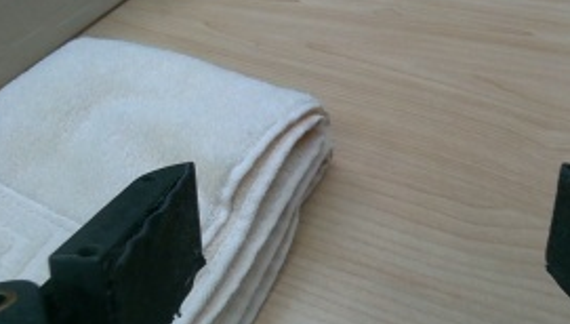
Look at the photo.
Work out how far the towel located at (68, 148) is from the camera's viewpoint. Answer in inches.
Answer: approx. 8.1 in
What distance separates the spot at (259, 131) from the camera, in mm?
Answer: approx. 188 mm
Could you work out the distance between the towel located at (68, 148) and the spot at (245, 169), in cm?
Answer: approx. 8.2 cm
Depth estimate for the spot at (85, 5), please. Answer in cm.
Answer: approx. 36.7 cm
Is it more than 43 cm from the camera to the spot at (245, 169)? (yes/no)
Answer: no
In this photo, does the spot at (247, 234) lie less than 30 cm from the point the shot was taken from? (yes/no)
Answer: yes
